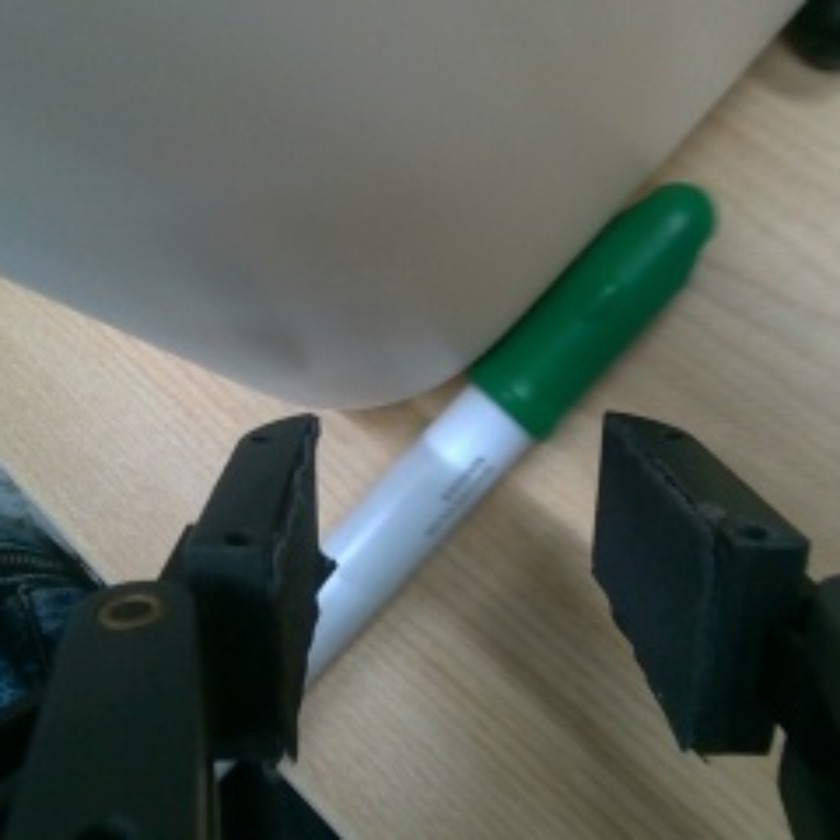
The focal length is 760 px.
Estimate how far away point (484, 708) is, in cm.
12.5
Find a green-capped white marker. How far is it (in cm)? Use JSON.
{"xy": [579, 327], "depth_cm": 11.7}
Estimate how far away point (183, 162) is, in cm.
6.3
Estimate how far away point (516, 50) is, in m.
0.077
